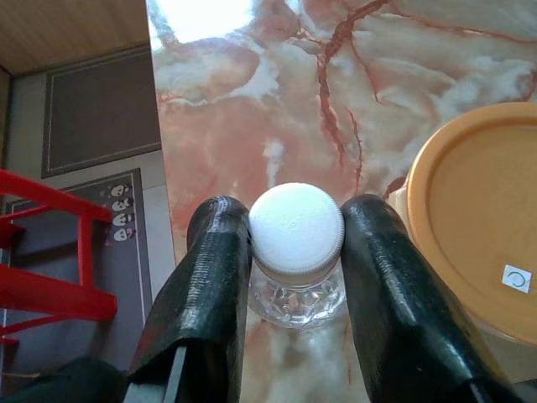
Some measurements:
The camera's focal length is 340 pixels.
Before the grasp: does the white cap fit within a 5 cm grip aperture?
yes
